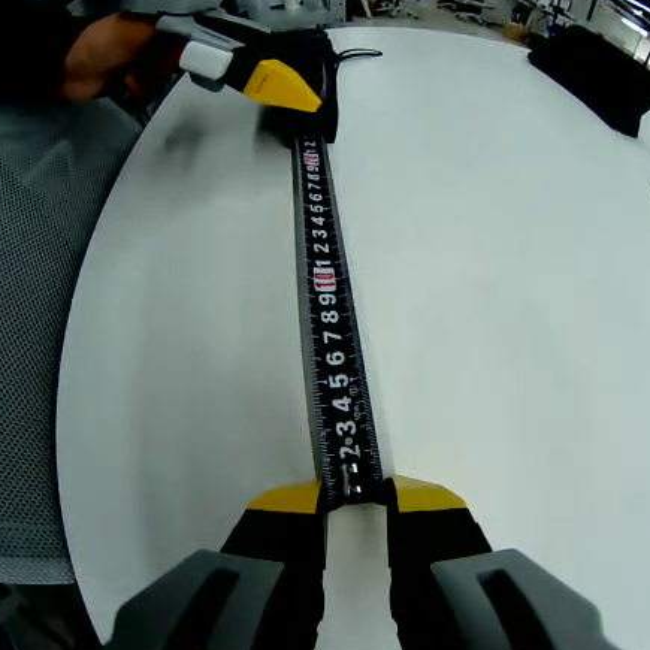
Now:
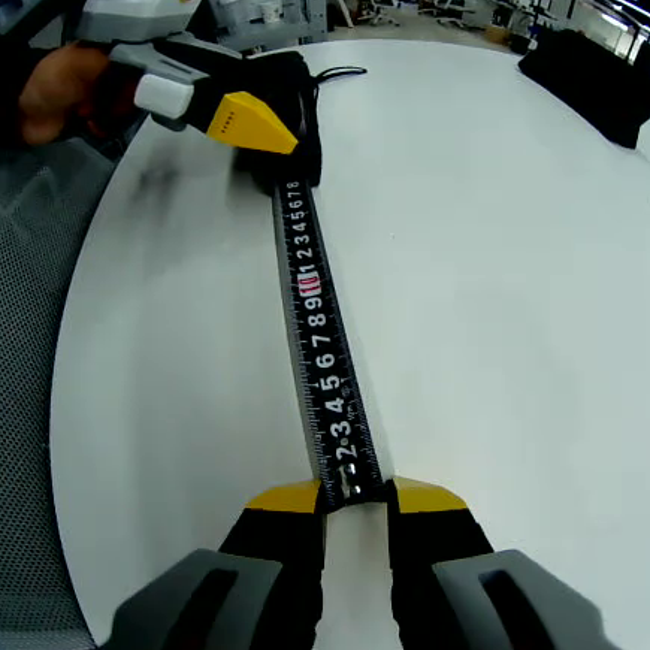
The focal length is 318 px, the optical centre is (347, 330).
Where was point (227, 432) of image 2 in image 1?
[236, 345]
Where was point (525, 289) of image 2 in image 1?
[519, 240]
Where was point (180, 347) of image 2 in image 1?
[198, 272]
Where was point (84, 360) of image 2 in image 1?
[103, 290]
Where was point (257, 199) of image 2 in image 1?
[278, 151]
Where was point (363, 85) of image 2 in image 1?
[379, 67]
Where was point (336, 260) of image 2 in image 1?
[347, 204]
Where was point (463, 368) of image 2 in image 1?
[459, 298]
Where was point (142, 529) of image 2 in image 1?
[140, 445]
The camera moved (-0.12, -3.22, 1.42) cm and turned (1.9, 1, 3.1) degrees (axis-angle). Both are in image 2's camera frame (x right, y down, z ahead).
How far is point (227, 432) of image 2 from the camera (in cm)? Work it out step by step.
Same point in image 1: (236, 345)
Lens distortion: too large to triangulate
Depth by eye ≈ 13.5 cm
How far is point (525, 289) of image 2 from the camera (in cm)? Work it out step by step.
Same point in image 1: (519, 240)
Lens distortion: too large to triangulate
Depth by eye ≈ 16.1 cm
